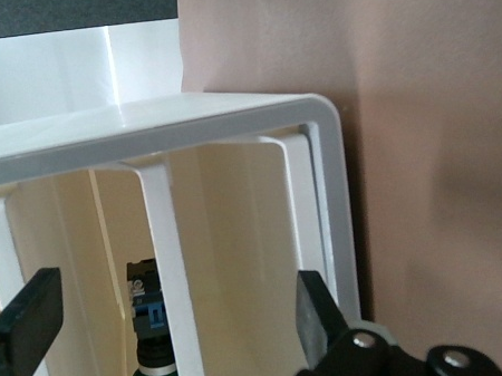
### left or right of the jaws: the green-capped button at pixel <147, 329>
Left.

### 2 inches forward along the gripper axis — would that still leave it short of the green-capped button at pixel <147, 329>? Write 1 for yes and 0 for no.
1

